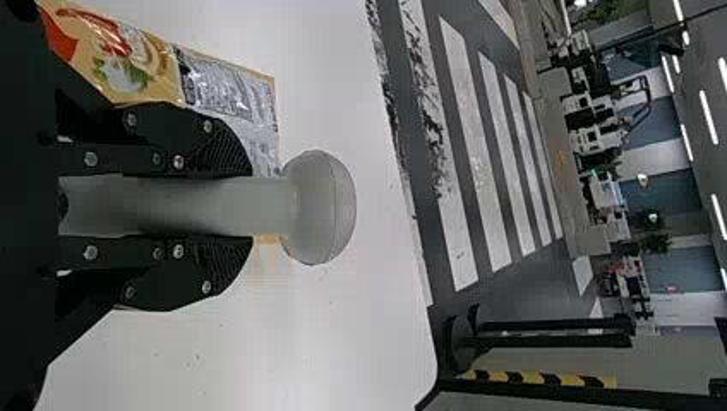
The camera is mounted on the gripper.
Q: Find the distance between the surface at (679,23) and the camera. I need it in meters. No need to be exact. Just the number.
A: 4.85
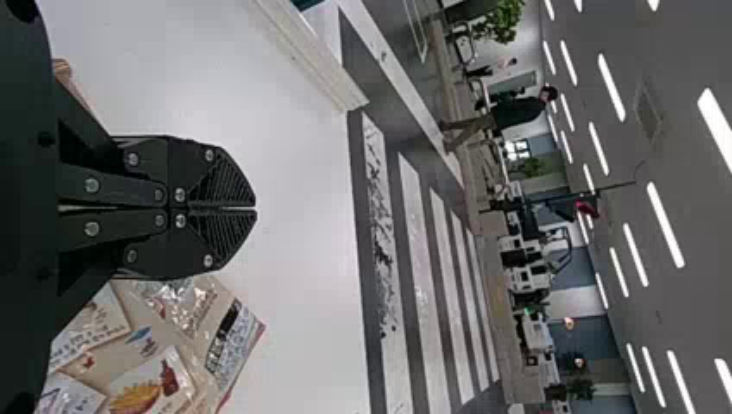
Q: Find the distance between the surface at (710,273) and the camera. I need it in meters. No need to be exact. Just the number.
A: 4.33
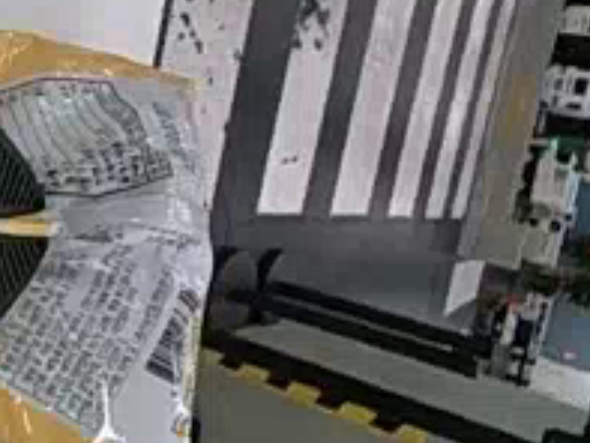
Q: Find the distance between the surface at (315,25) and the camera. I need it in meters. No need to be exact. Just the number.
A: 2.48
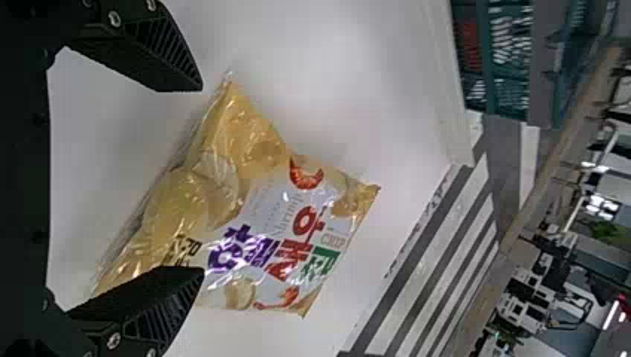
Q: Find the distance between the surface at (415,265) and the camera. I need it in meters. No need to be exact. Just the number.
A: 3.00
